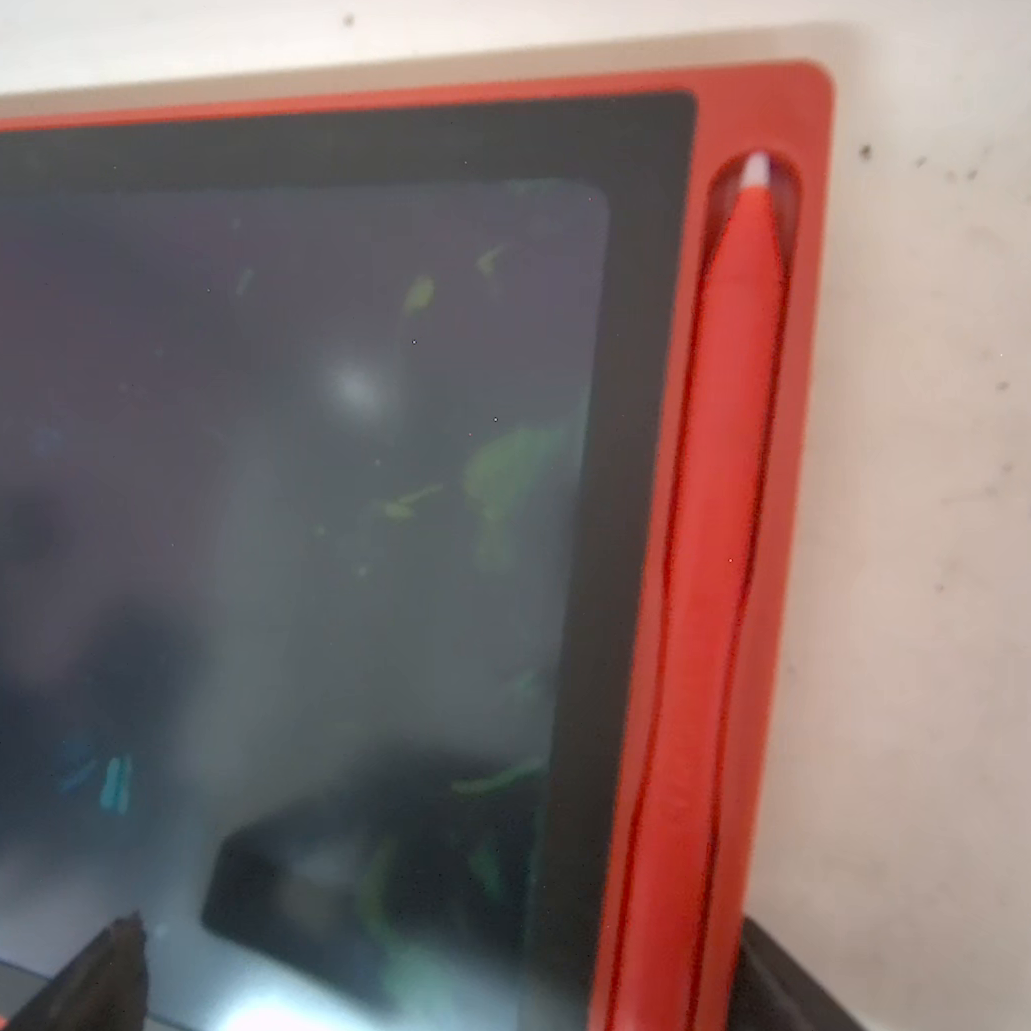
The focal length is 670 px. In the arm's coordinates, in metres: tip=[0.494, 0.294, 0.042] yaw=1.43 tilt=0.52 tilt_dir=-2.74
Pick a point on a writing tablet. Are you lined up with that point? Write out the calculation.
Writing tablet: at (142, 446)
Where the gripper would land: (425, 955)
Error right in the image ≈ -0.047 m
Error up in the image ≈ 0.069 m
Image right, in the arm's axes = (cos(yaw), sin(yaw)) = (cos(1.43), sin(1.43)) = (0.140, 0.990)
Image up, in the arm's axes = (-sin(yaw), cos(yaw)) = (-0.990, 0.140)
Move = error right × image right + error up × image up = -0.047 × (0.140, 0.990) + 0.069 × (-0.990, 0.140) = (-0.075, -0.037) m
New position = tip + move = (0.494, 0.294) + (-0.075, -0.037) = (0.419, 0.257) m
Distance to move = √((-0.075)² + (-0.037)²) = 0.084 m
Lined up (within 0.02 m)? 0.084 ≥ 0.02, so no
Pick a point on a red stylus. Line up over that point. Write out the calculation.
Red stylus: at (742, 292)
Where the gripper would land: (425, 955)
Error right in the image ≈ 0.039 m
Error up in the image ≈ 0.082 m
Image right, in the arm's axes = (cos(yaw), sin(yaw)) = (cos(1.43), sin(1.43)) = (0.140, 0.990)
Image up, in the arm's axes = (-sin(yaw), cos(yaw)) = (-0.990, 0.140)
Move = error right × image right + error up × image up = 0.039 × (0.140, 0.990) + 0.082 × (-0.990, 0.140) = (-0.076, 0.050) m
New position = tip + move = (0.494, 0.294) + (-0.076, 0.050) = (0.418, 0.344) m
Distance to move = √((-0.076)² + 0.050²) = 0.091 m
Lined up to begin with (within 0.02 m)? 0.091 ≥ 0.02, so no
